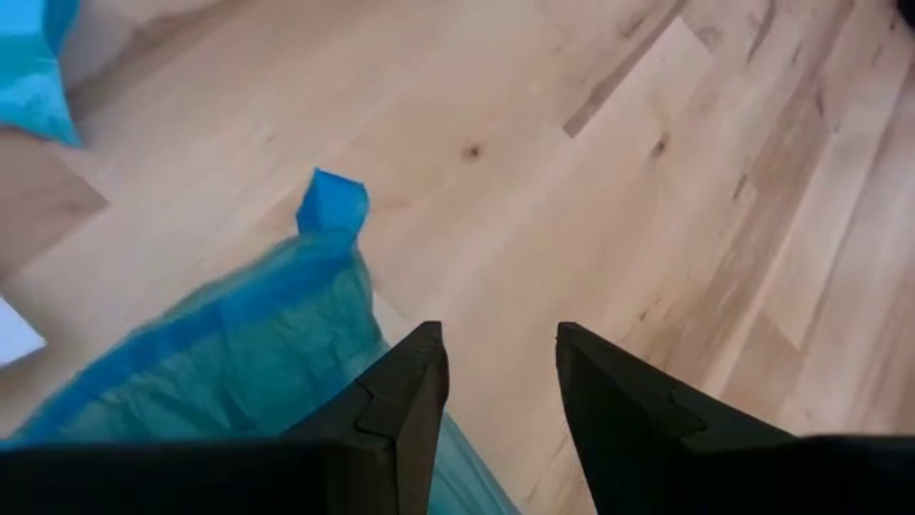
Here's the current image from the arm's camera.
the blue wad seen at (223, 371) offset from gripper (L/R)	7 centimetres to the left.
